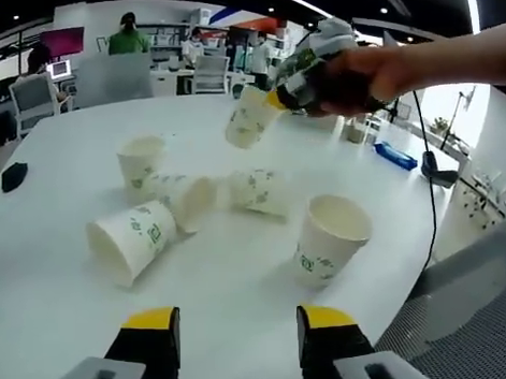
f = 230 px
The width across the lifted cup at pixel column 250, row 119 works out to 5.5 cm.
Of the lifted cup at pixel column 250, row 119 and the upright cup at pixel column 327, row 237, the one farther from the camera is the lifted cup.
